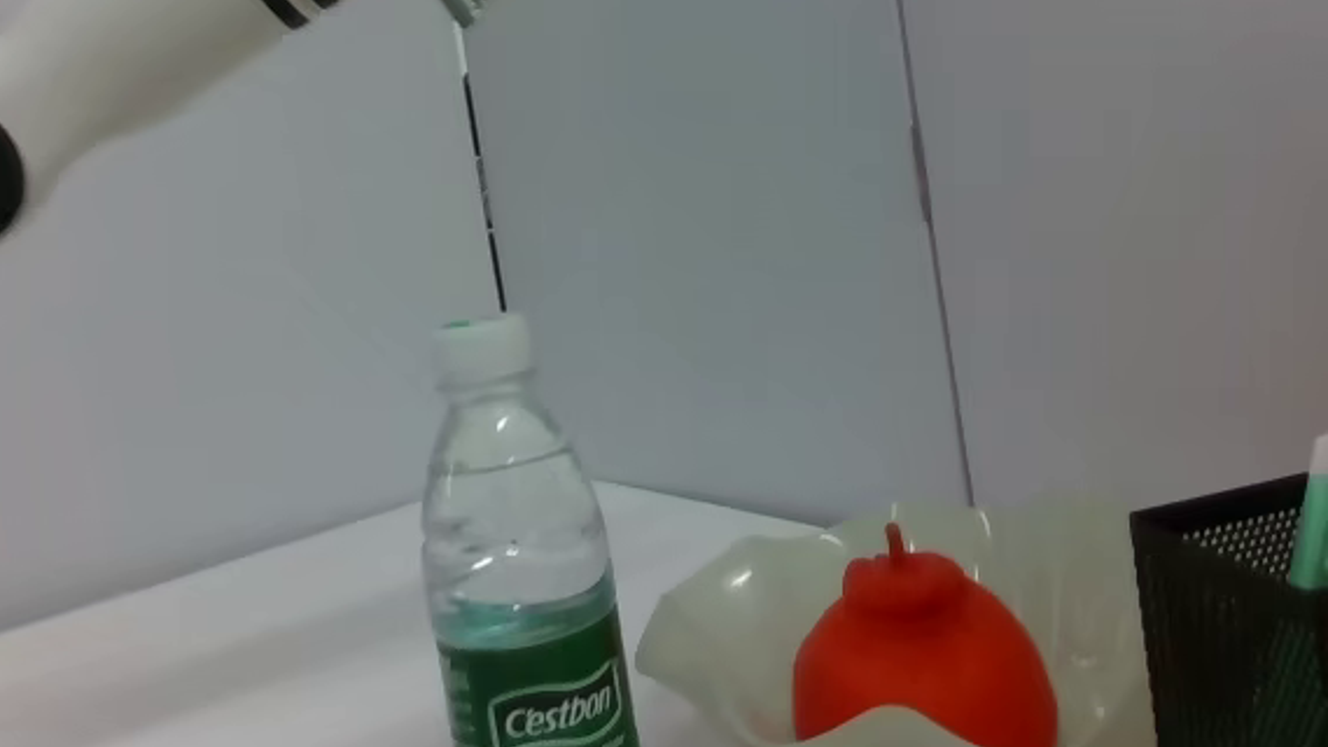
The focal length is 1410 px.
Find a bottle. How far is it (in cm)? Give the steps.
Pixel: (521, 596)
Opposite edges: (424, 571), (608, 542)
Size in pixels = √((608 - 424)² + (571 - 542)²) = 186 px
True size ≈ 5.9 cm
Distance = focal length · true size / size in pixels = 1410 · 5.9 / 186 = 44.7 cm
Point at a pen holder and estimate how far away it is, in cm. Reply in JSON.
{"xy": [1238, 619], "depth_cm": 33.1}
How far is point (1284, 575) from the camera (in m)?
0.378
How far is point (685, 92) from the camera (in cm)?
81.1
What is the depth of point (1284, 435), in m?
0.548
